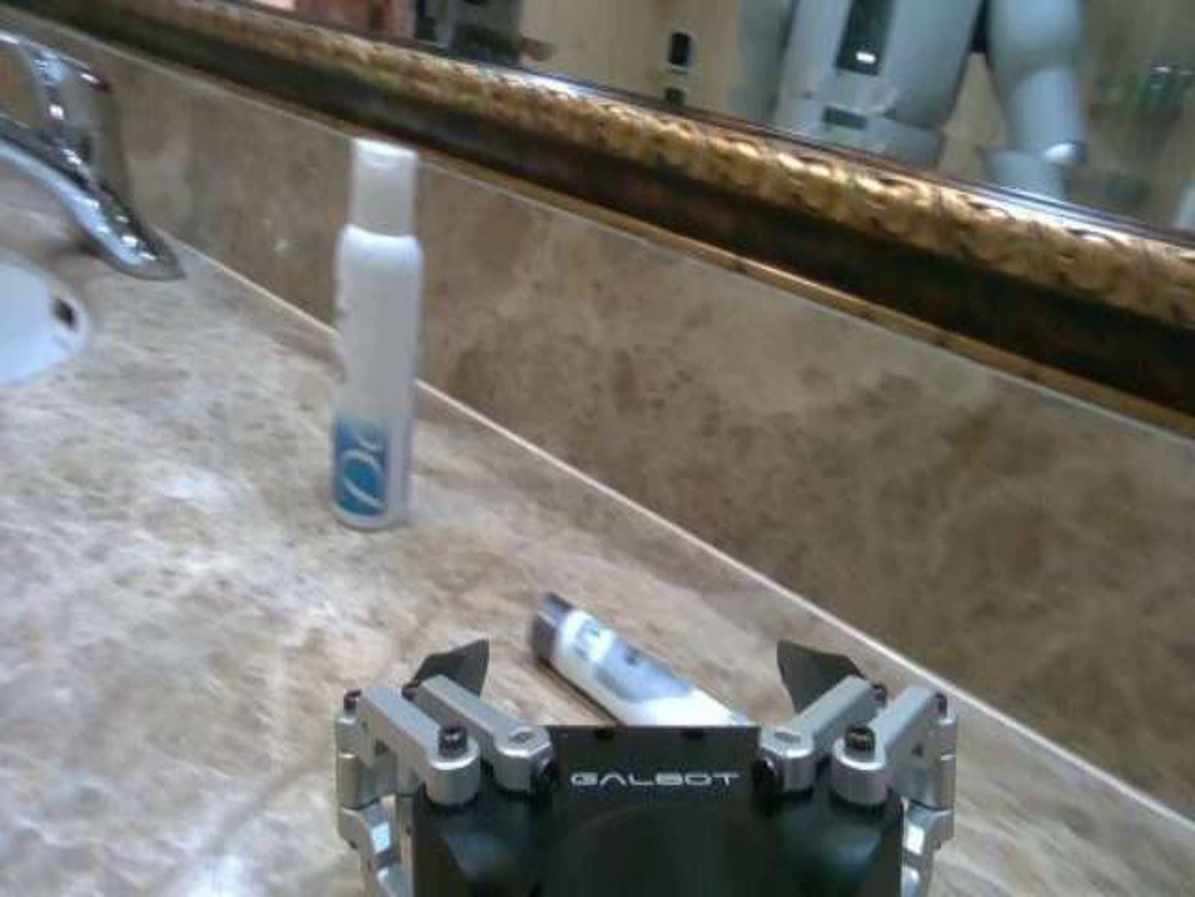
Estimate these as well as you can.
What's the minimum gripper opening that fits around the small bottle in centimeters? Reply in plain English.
The span of the small bottle from edge to edge is 3.6 cm.

